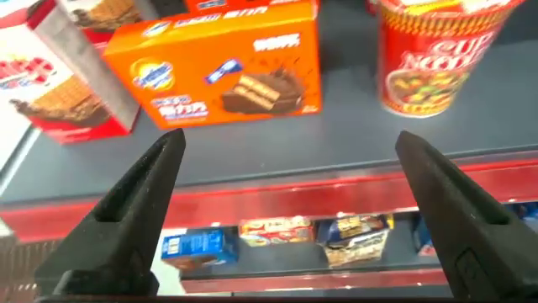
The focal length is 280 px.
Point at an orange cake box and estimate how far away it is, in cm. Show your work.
Position in the image: (219, 67)
Endpoints: (119, 78), (317, 56)
Apparent size = √((317 − 119)² + (78 − 56)²) = 199 px
Physical size ≈ 16.3 cm
Distance = focal length × physical size / apparent size = 280 × 16.3 / 199 = 22.9 cm
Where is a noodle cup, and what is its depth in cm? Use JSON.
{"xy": [438, 33], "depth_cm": 16.2}
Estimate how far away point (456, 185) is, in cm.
9.1
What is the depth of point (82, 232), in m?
0.074
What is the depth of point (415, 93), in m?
0.211
